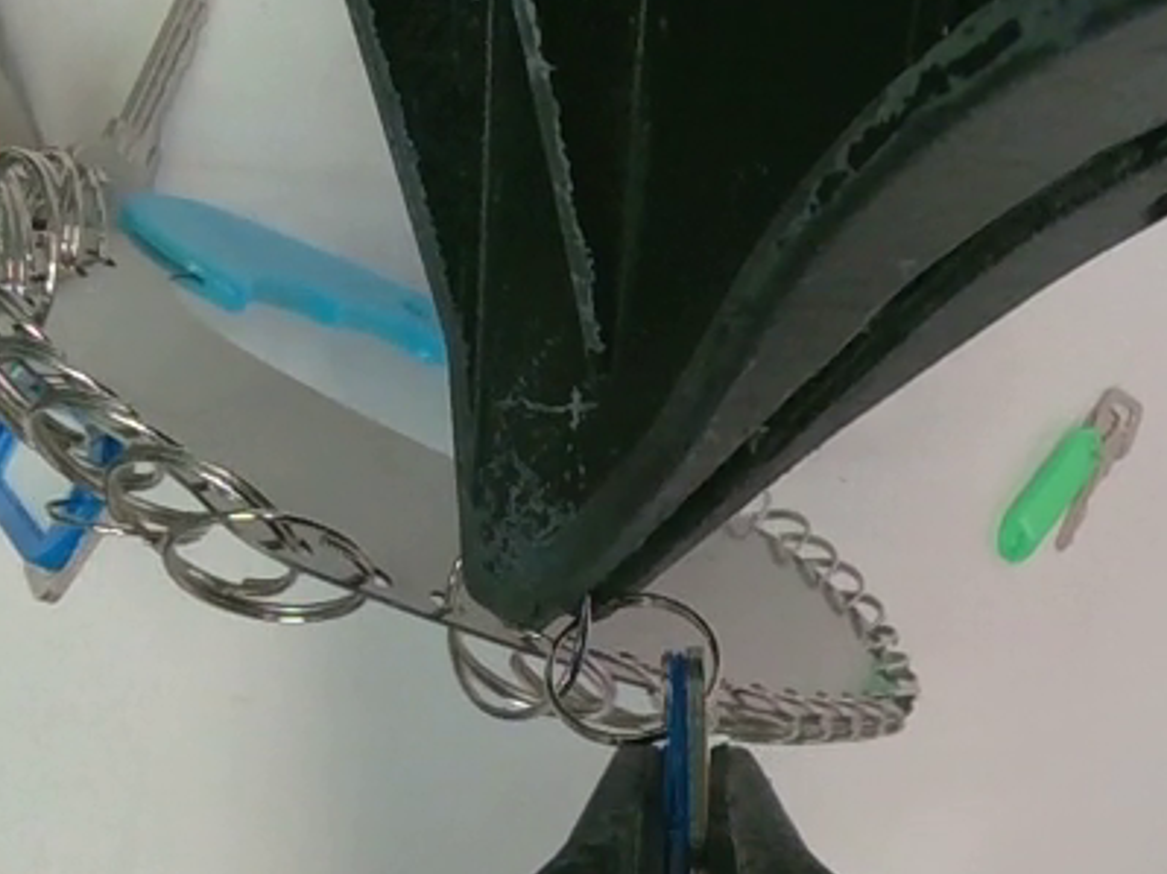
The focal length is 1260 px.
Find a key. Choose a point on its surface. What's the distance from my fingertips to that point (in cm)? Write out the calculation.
Where the fingertips would meet: at (685, 765), depth ≈ 14.9 cm
Key: at (127, 150), depth ≈ 21.2 cm
Ahead = object depth − fingertip depth = 21.2 − 14.9 = 6.3 cm
Right of the fingertips ≈ -9.6 cm
Down from the fingertips ≈ -9.7 cm
Distance = √(ahead² + right² + down²) = √(6.3² + (-9.6)² + (-9.7)²) = 15.0 cm
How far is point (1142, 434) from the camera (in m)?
0.409
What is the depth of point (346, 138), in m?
0.233
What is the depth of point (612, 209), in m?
0.101
